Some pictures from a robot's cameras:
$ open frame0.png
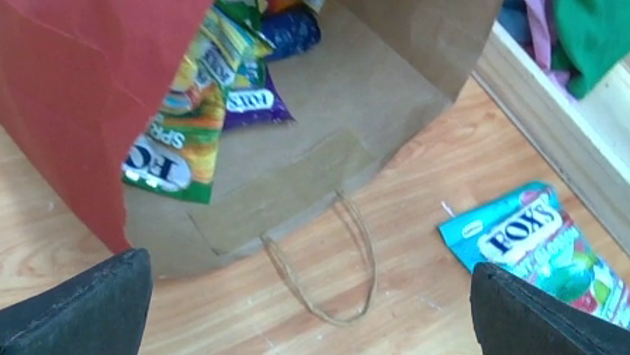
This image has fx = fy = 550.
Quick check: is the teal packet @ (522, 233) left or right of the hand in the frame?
right
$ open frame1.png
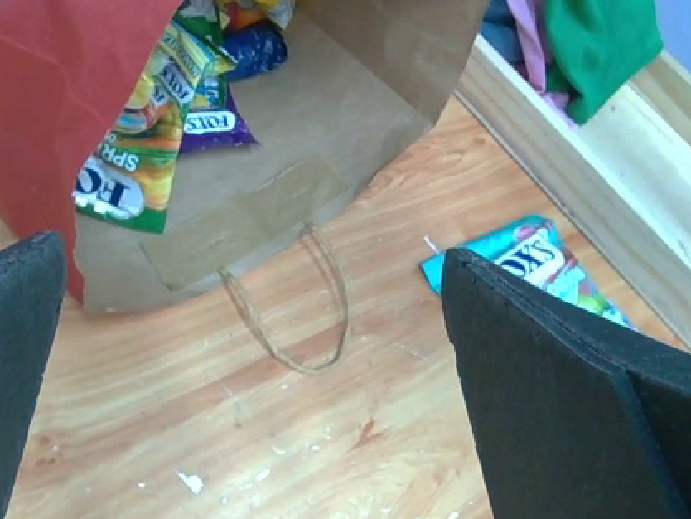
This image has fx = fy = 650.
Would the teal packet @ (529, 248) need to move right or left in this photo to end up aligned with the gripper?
left
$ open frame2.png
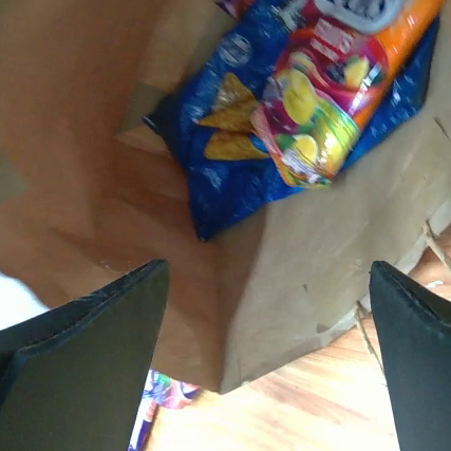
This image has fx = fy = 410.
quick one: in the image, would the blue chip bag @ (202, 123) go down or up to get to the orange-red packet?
up
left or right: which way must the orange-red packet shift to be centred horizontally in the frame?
left
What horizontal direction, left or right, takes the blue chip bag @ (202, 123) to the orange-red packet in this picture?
right
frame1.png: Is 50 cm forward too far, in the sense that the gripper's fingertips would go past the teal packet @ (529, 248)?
yes
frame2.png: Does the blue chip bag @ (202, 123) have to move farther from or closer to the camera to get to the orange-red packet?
closer
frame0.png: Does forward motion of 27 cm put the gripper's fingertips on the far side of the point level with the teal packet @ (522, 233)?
yes
